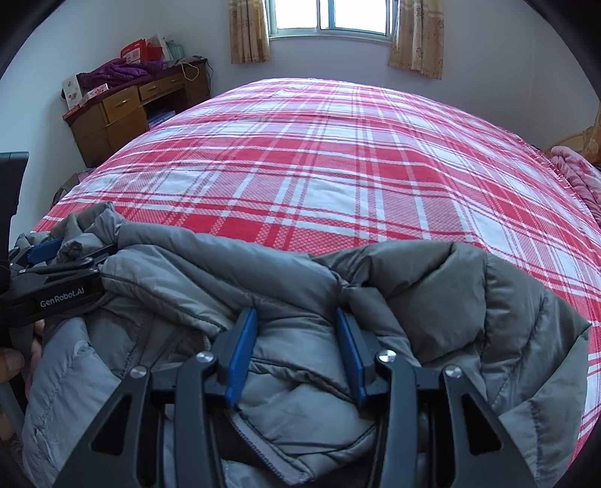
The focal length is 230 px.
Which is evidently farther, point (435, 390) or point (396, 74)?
point (396, 74)

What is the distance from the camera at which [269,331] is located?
0.11 meters

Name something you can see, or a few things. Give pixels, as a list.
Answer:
- pink blanket (575, 173)

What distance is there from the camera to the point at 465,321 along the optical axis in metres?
0.09

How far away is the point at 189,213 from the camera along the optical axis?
0.19 m

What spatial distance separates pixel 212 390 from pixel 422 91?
1.98m

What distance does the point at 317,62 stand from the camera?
50.71 inches

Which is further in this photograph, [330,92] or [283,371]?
[330,92]

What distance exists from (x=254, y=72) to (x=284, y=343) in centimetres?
209.8

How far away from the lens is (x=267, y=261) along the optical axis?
0.396 ft

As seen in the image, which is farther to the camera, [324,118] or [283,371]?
[324,118]

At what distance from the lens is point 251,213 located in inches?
7.23

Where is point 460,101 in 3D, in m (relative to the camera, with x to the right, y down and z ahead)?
(1.267, -1.179, 1.096)

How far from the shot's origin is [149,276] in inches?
4.43

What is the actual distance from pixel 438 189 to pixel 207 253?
0.734ft

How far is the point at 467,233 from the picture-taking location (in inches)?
6.17

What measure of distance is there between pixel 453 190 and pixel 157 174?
35.2cm

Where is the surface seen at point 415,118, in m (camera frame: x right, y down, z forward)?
(0.267, -0.304, 0.387)
